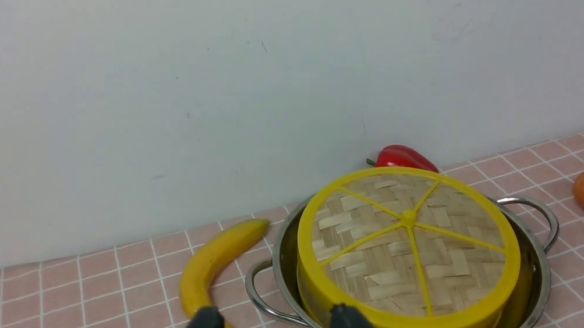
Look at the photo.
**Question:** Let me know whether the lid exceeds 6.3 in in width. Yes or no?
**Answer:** yes

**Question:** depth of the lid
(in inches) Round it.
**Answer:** 20 in

